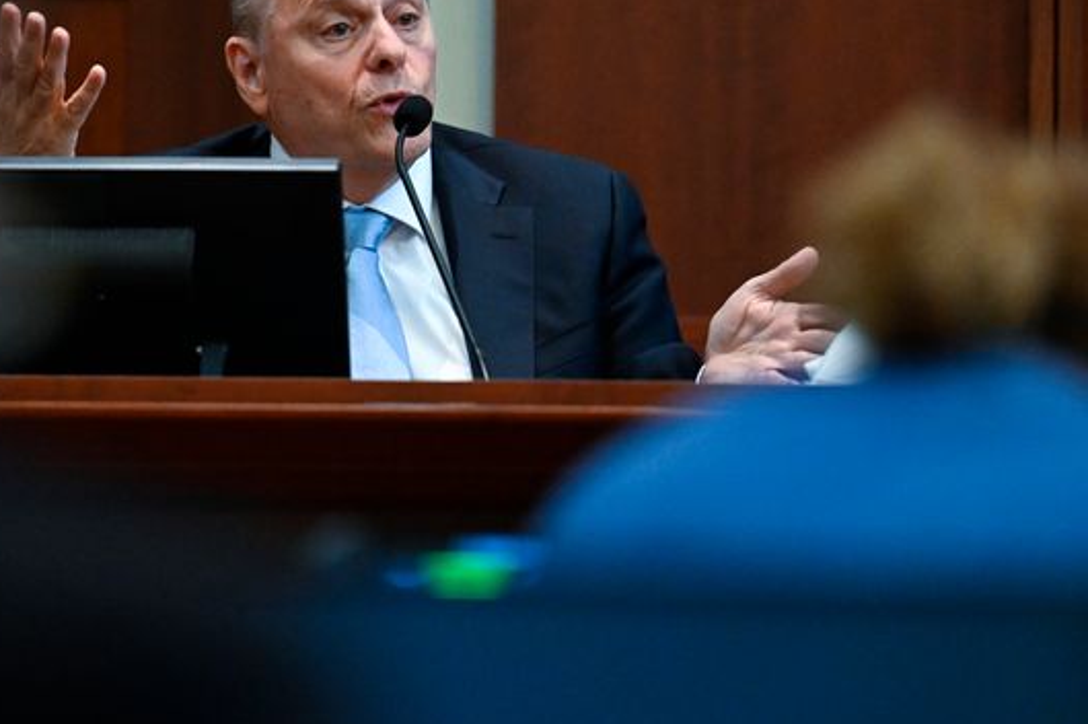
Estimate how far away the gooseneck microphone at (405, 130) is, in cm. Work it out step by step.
Opposite edges: (412, 94), (473, 378)
True span across the view ~ 39.2 cm
Apparent span = sqrt((473 - 412)**2 + (378 - 94)**2) = 290 px
Focal length ~ 4780 px
Depth = focal length * true span / apparent span = 4780 * 39.2 / 290 = 646.1 cm
